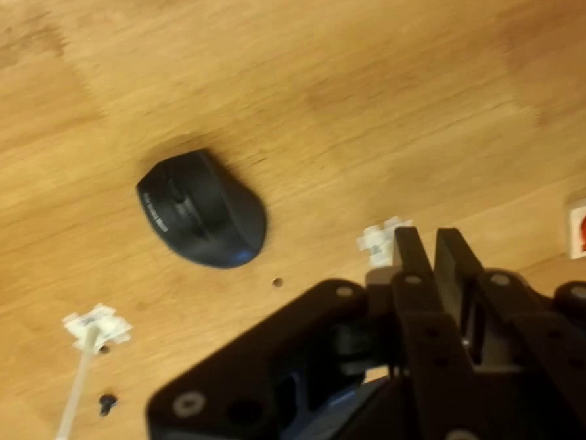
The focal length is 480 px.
How far away from the viewer does the mouse sit?
=> 33.8 centimeters
Looking at the picture, what's the actual width of the mouse?
=> 6.8 centimeters
Whats the length of the mouse
=> 10.0 centimeters
